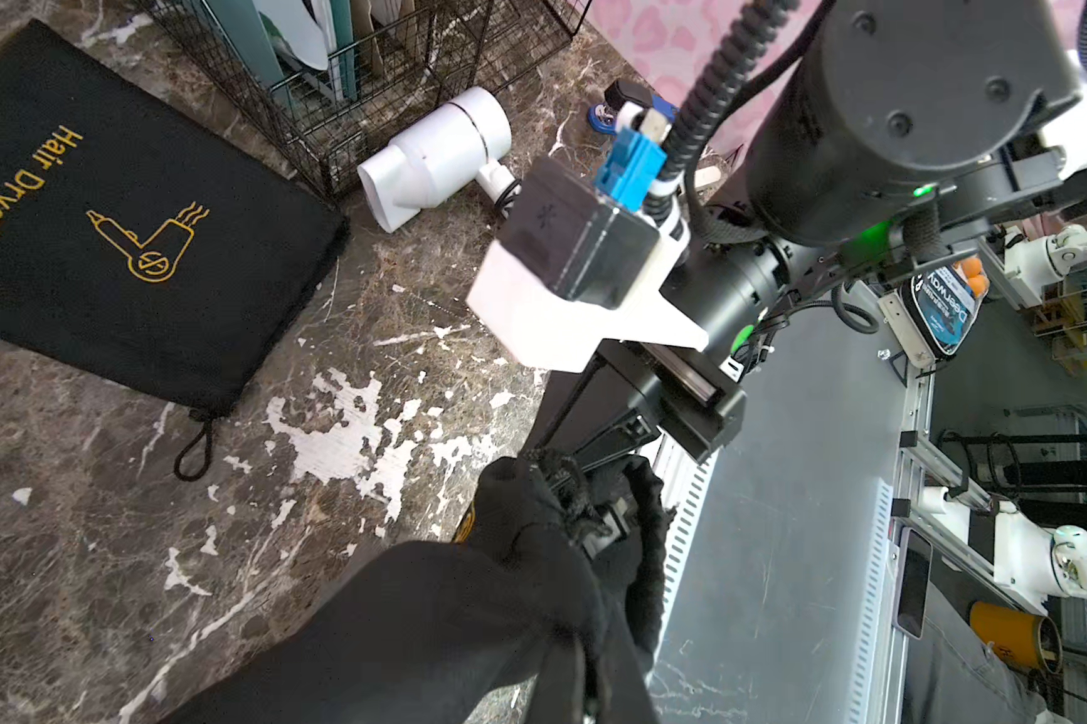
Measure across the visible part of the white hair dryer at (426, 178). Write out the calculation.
True span ≈ 16.4 cm
Endpoints: (372, 212), (510, 127)
Span in the image = √((510 - 372)² + (212 - 127)²) = 162 px
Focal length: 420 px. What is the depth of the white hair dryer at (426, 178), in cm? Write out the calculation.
Depth = focal length × true span / span in the image = 420 × 16.4 / 162 = 42.5 cm
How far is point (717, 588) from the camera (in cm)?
53.0
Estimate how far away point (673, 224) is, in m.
0.127
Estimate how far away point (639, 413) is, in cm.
17.8
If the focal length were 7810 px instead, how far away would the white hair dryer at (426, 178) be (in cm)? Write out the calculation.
Depth = focal length × true span / span in the image = 7810 × 16.4 / 162 = 790.6 cm
